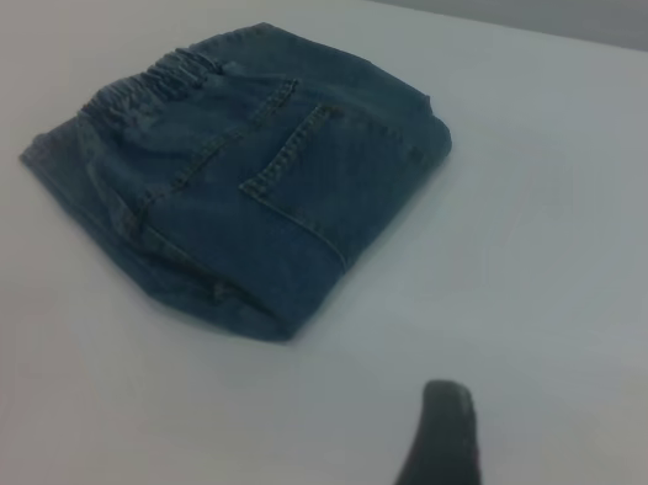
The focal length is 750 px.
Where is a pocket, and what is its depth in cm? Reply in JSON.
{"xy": [344, 170], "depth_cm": 56.5}
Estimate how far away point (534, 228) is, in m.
0.577
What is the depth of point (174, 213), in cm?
52.2
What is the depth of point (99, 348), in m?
0.487
